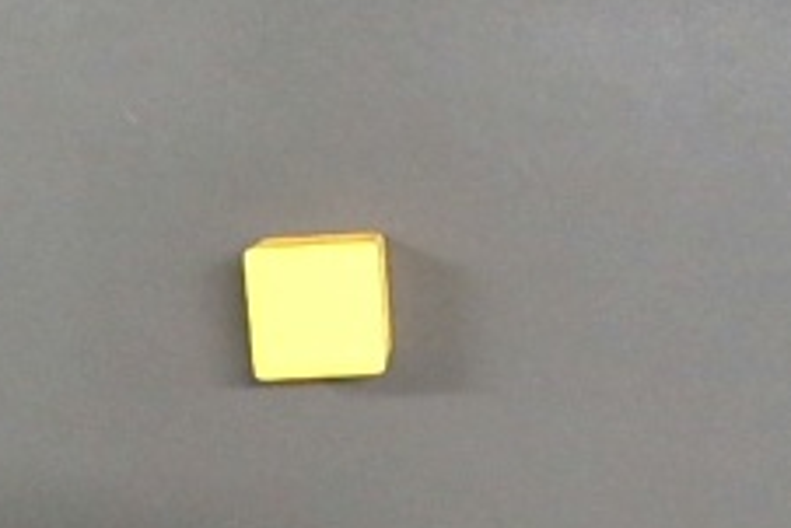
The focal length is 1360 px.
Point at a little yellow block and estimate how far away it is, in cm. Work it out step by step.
Pixel: (320, 326)
Endpoints: (313, 235), (321, 378)
Size in pixels = √((321 − 313)² + (378 − 235)²) = 143 px
Actual size ≈ 5.2 cm
Distance = focal length × actual size / size in pixels = 1360 × 5.2 / 143 = 49.5 cm
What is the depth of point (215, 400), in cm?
55.9
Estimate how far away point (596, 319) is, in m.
0.550
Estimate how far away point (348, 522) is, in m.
0.568
